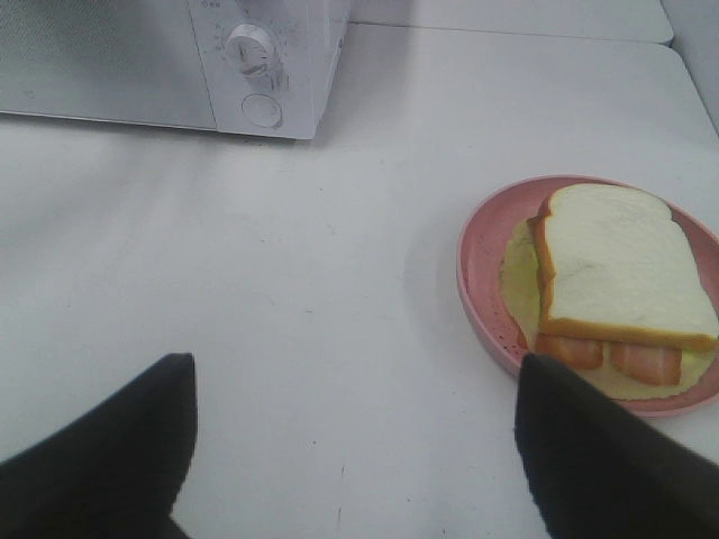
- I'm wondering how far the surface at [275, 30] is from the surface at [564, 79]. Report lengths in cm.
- 34.7 cm
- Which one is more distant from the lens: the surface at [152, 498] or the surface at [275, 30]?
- the surface at [275, 30]
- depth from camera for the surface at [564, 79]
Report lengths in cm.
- 62.6 cm
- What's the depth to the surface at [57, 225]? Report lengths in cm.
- 47.5 cm
